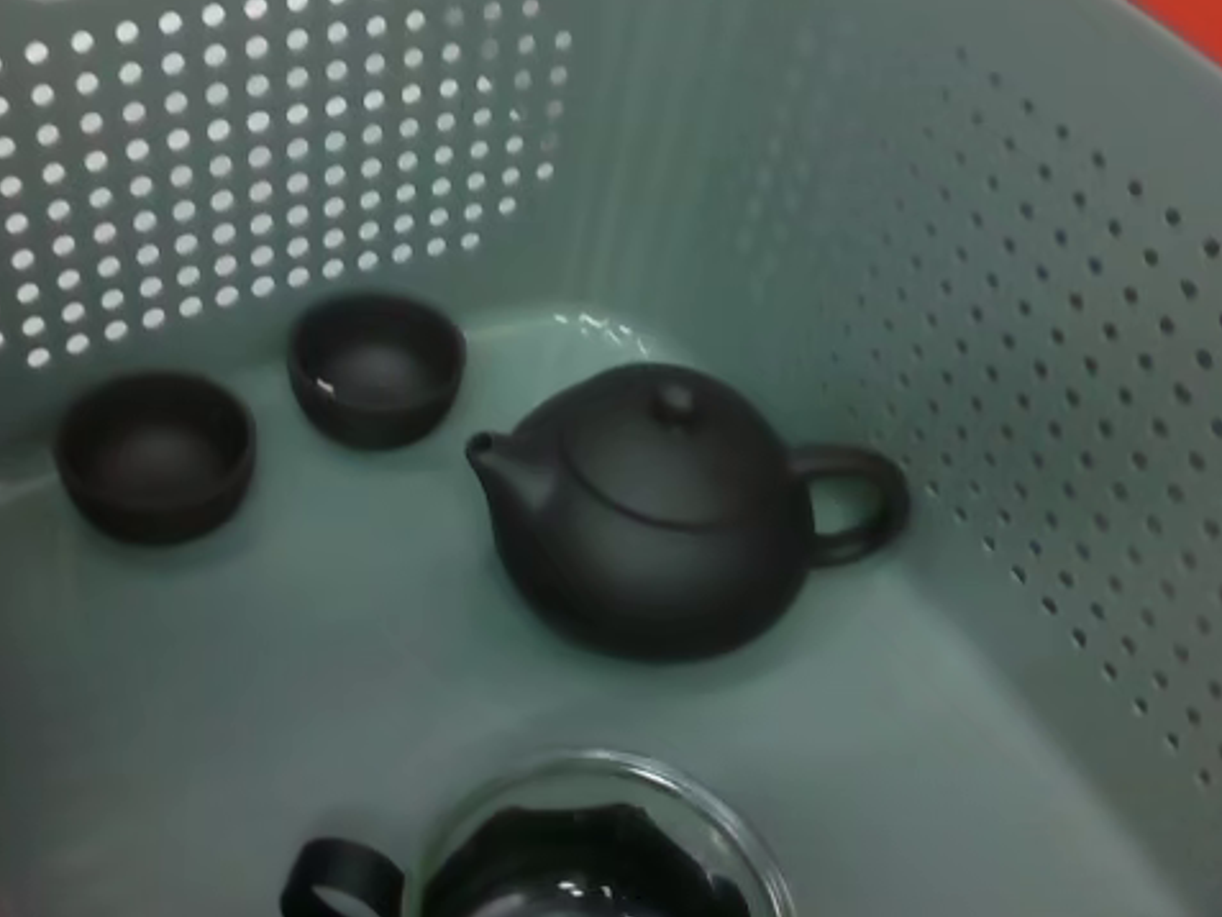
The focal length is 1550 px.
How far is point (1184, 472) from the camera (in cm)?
33.2
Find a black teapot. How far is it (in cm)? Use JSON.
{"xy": [649, 503], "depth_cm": 36.8}
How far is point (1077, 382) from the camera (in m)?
0.350
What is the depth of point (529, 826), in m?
0.328
